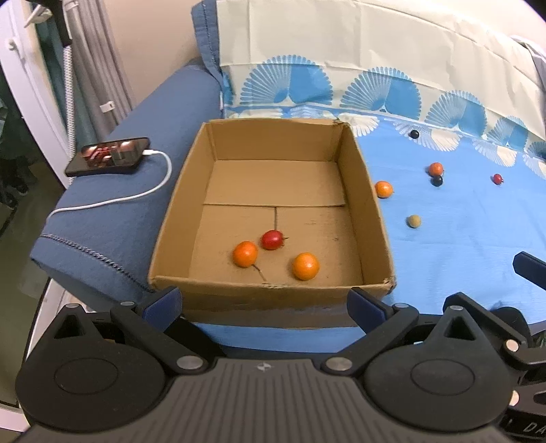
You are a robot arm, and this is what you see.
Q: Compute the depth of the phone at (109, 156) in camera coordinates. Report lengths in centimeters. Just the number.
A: 34.4
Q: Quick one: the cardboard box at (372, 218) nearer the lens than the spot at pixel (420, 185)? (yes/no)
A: yes
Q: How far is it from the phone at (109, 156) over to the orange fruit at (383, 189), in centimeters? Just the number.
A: 51.6
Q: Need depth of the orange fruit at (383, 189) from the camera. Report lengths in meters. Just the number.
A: 0.479
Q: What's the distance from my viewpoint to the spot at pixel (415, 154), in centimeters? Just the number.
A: 57.2
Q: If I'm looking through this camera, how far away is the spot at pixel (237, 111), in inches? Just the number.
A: 27.9
